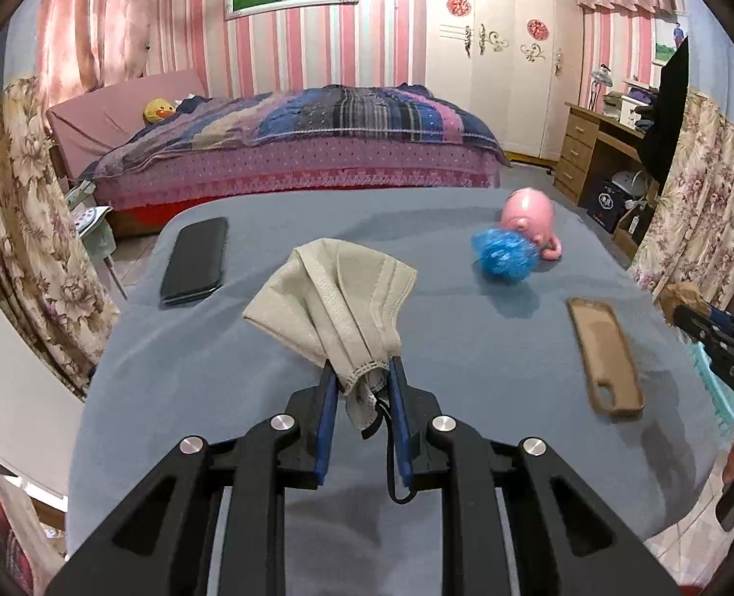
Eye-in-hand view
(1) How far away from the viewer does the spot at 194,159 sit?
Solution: 1.034 m.
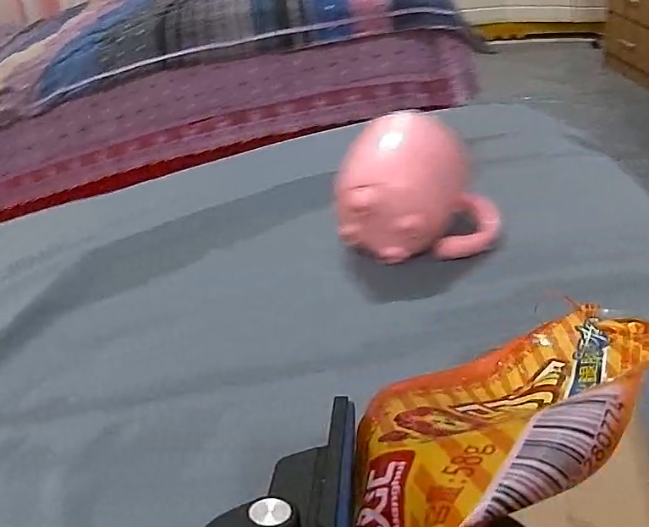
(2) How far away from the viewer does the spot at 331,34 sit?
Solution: 1.068 m.
